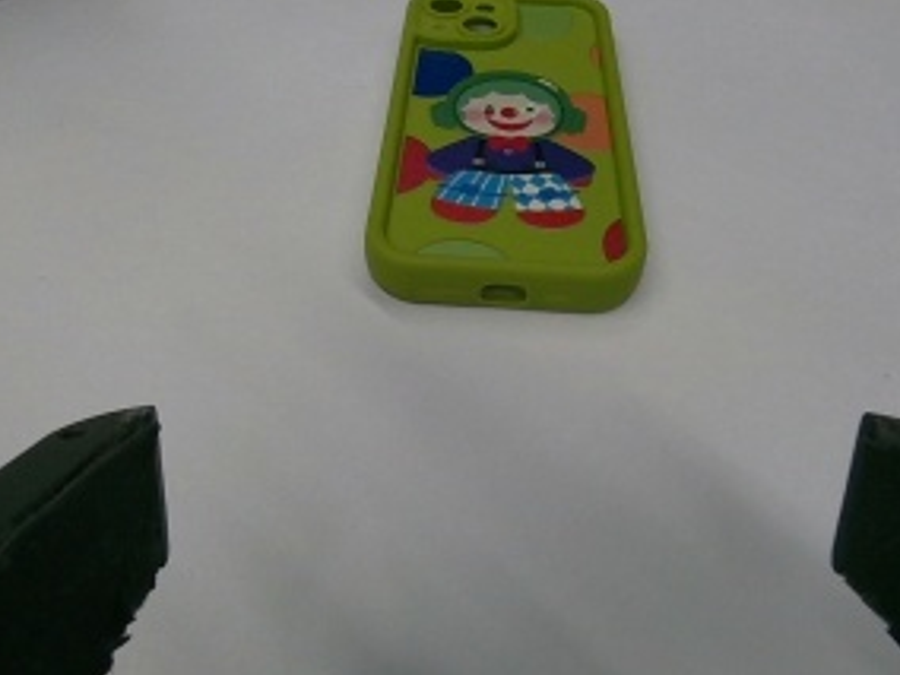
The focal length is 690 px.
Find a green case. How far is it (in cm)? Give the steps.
Position in the image: (502, 226)
Edge pixels: (381, 153), (629, 153)
Span in the image = 629 - 381 = 248 px
True span ≈ 7.3 cm
Distance from the camera = focal length * true span / span in the image = 690 * 7.3 / 248 = 20.3 cm
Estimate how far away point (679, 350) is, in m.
0.175
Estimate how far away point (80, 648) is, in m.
0.069
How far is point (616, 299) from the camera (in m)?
0.179
